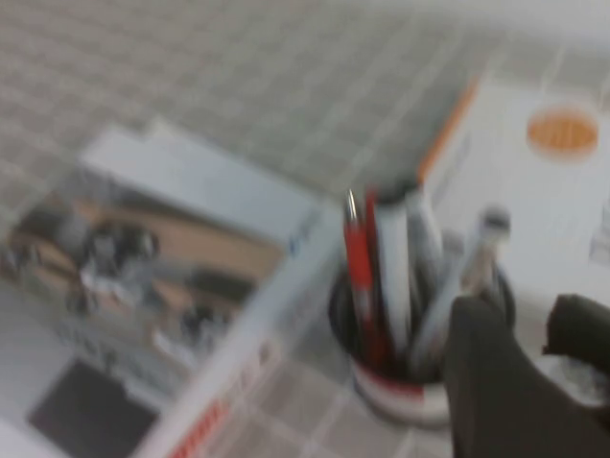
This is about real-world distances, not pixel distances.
Measured point to point, pixel (305, 81) and pixel (136, 281) are 250mm apart.
The distance from the camera to pixel (436, 270) comes out to 297mm.
The estimated depth of pixel (136, 318) from the camera is 395mm.
Pixel (305, 81) is at a depth of 544mm.
In this image, the depth of pixel (136, 281) is roughly 414mm.
Pixel (167, 113) lies at roughly 541mm from the camera.
Measured from the camera, pixel (55, 113) is 568mm away.
